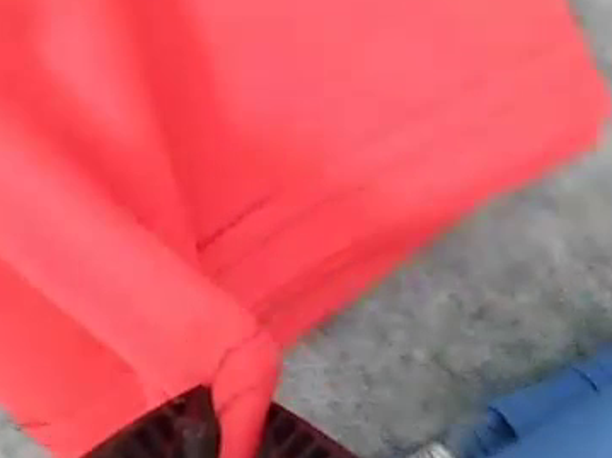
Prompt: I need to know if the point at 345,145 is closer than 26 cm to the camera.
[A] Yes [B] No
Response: [A] Yes

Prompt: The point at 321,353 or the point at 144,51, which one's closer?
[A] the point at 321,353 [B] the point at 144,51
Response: [B] the point at 144,51

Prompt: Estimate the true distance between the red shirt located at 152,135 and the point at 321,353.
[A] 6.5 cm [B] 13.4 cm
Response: [A] 6.5 cm

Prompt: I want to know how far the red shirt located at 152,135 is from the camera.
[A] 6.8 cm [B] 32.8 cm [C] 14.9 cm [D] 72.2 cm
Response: [C] 14.9 cm

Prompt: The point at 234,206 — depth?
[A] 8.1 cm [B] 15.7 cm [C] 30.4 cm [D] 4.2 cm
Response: [B] 15.7 cm

